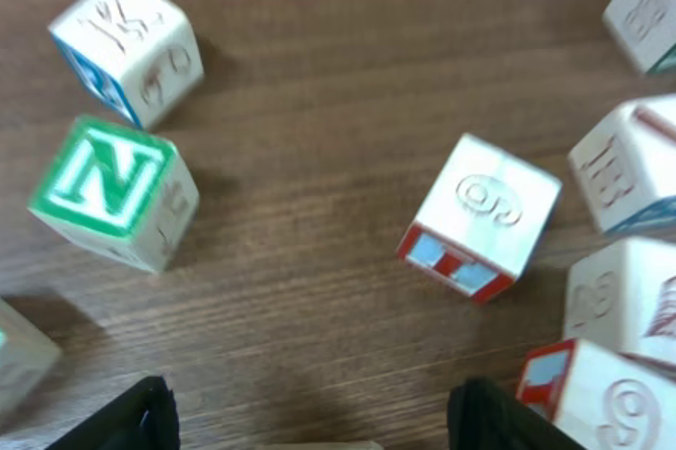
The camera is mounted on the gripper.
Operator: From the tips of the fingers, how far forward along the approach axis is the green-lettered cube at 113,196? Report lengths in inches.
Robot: about 1.8 in
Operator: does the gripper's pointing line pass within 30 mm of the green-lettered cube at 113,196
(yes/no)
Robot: no
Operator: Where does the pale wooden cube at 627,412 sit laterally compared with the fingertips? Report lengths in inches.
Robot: right by 2.8 in
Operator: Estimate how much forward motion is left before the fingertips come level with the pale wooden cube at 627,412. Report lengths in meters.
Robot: about 0.011 m
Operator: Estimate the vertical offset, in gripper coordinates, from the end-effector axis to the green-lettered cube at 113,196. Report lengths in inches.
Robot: up by 0.9 in
